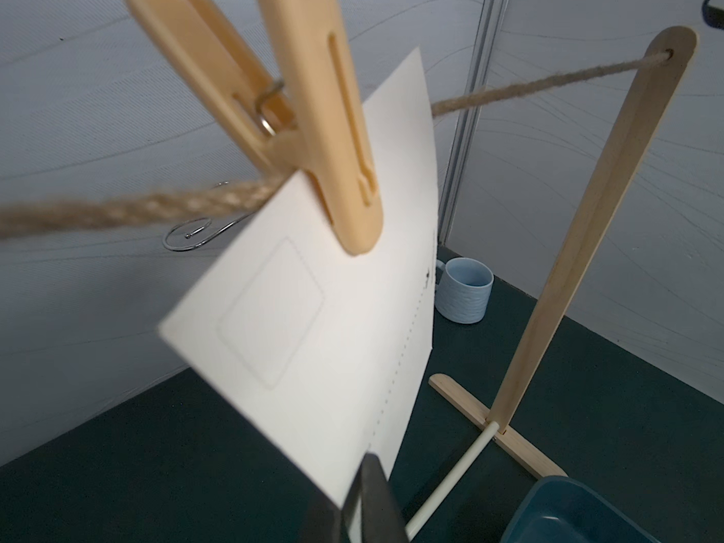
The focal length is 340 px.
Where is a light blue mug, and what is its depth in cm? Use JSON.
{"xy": [464, 288], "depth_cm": 63.1}
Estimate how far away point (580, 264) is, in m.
0.328
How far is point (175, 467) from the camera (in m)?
0.437
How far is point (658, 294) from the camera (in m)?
0.627
